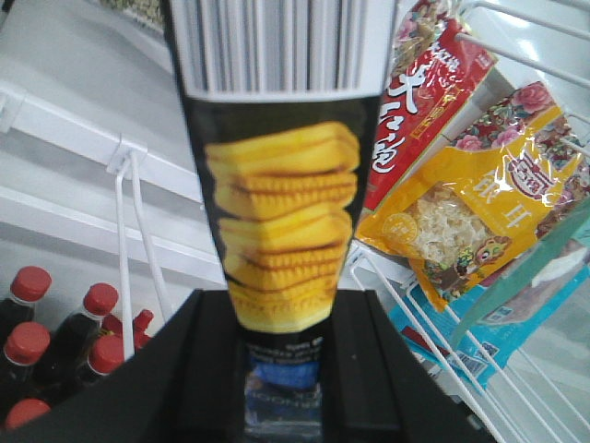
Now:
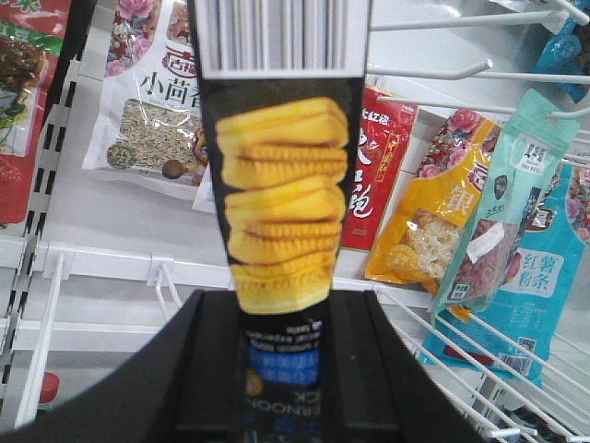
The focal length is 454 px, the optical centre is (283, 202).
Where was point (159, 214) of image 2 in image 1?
[144, 89]
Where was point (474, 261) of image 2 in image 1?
[535, 284]
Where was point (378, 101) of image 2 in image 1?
[456, 39]
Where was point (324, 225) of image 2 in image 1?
moved
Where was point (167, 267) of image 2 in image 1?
[136, 157]
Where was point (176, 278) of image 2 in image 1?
[144, 174]
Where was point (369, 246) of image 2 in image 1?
[373, 206]
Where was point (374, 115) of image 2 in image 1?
[444, 55]
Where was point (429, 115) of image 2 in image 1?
[496, 78]
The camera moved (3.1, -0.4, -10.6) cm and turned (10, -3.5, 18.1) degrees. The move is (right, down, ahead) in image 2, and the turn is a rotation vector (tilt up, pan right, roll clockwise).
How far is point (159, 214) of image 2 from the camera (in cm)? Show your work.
Match in image 1: (144, 89)
Lens distortion: small
Without the rotation = (144, 89) rotated by (-10, 3.5, -18.1) degrees = (161, 213)
Shift in x = 161 - 159 = 2 px, too small to triangulate
Estimated depth ~ 54.1 cm
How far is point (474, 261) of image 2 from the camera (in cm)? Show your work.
Match in image 1: (535, 284)
Lens distortion: small
Without the rotation = (535, 284) rotated by (-10, 3.5, -18.1) degrees = (608, 278)
Shift in x = 608 - 474 = 134 px
Pixels from centre = 608 - 283 = 325 px
Depth = (focal length * move right - pixels from centre * move ahead) / shift = (454 * 3.1 - 325 * (-10.6)) / 134 = (1407.4 - (-3445)) / 134 = 4852.4 / 134 = 36.2 cm
